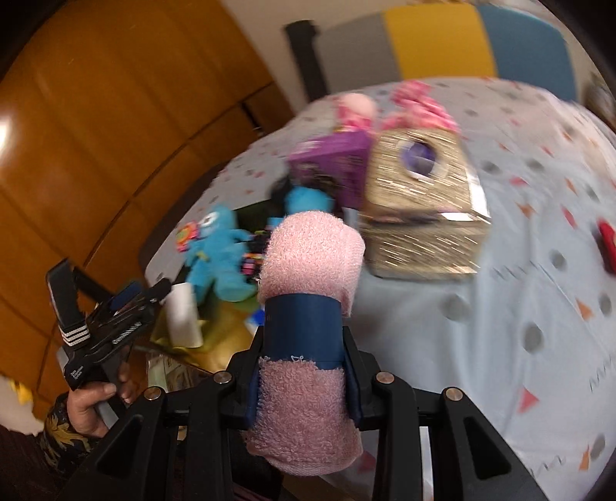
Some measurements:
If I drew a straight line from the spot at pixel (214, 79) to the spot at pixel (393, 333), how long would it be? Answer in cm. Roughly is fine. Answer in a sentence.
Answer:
As the crow flies, the spot at pixel (214, 79) to the spot at pixel (393, 333) is 139 cm.
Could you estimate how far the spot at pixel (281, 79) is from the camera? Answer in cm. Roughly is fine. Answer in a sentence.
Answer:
The scene depth at the spot at pixel (281, 79) is 117 cm.
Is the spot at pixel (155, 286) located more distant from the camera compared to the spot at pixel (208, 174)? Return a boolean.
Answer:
false
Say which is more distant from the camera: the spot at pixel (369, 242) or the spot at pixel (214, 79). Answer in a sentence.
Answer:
For the spot at pixel (369, 242) versus the spot at pixel (214, 79), the deeper object is the spot at pixel (214, 79).
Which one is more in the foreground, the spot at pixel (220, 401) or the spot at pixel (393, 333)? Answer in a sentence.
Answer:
The nearer to the camera, of the spot at pixel (220, 401) and the spot at pixel (393, 333), is the spot at pixel (220, 401).
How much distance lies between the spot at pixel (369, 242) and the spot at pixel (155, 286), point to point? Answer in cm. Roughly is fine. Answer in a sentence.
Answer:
The spot at pixel (155, 286) lies at a distance from the spot at pixel (369, 242) of about 23 cm.
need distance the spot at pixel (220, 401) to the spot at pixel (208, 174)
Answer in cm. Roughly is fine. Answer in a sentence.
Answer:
The straight-line distance between the spot at pixel (220, 401) and the spot at pixel (208, 174) is 101 cm.
